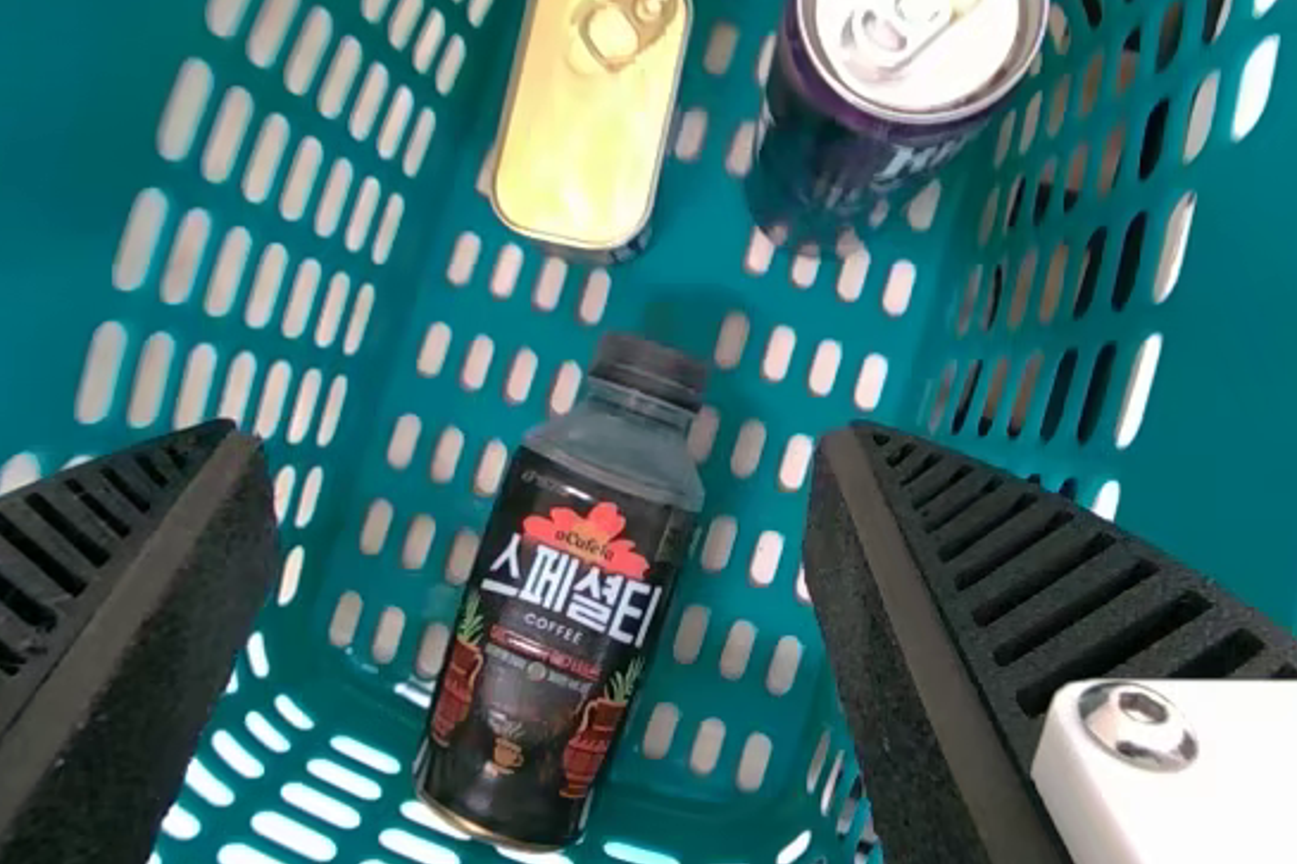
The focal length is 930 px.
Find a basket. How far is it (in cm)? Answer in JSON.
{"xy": [174, 193], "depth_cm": 23.2}
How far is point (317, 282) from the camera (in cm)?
30.3
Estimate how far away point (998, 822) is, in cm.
6.5
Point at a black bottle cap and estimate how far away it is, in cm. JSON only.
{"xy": [631, 360], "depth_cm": 30.1}
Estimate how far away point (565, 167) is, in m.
0.312
